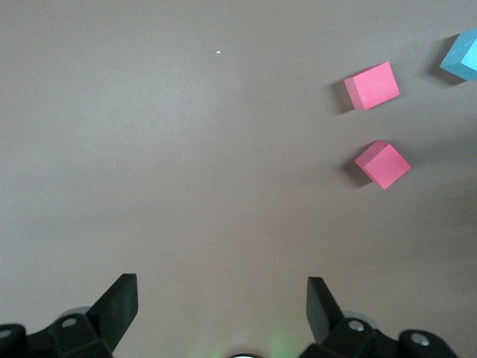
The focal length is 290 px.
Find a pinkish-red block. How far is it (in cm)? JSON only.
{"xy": [373, 86], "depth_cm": 47.8}
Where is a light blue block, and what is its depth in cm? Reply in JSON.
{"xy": [459, 63], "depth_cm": 46.4}
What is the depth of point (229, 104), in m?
0.56
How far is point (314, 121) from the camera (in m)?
0.56
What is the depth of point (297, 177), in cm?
58.9
